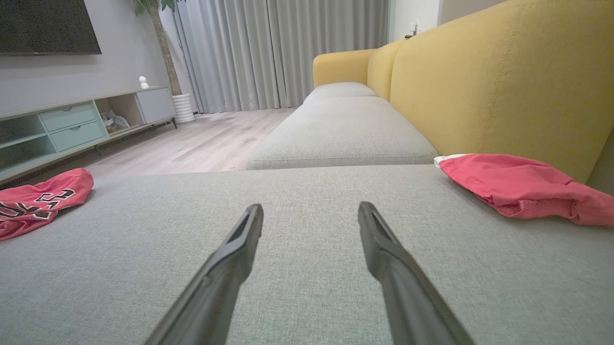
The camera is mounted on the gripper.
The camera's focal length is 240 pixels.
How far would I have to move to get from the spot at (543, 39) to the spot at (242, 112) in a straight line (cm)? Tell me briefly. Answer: Roughly 354.6 cm.
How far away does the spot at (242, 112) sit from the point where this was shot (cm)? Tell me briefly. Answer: Maybe 354.5 cm.
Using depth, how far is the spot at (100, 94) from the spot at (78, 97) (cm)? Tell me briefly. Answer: Close to 22.9 cm.
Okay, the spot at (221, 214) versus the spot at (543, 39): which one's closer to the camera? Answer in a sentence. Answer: It's the spot at (221, 214).
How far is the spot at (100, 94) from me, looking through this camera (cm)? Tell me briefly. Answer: Approximately 228.6 cm.
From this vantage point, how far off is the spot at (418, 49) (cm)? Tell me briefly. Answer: About 97.2 cm.
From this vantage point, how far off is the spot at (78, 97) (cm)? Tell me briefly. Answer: About 208.5 cm from the camera.
